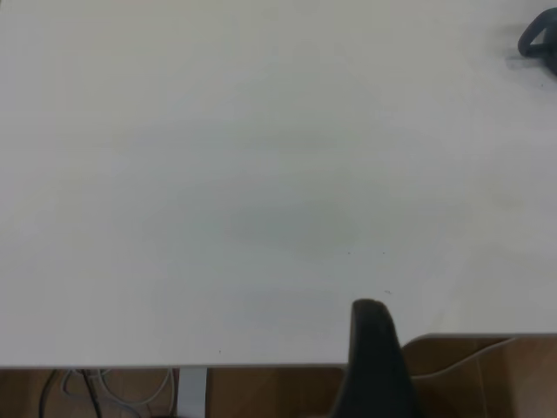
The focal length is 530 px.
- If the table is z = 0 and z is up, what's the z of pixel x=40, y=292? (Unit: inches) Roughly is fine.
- roughly 0 inches
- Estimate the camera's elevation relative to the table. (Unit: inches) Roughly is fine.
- roughly 18 inches
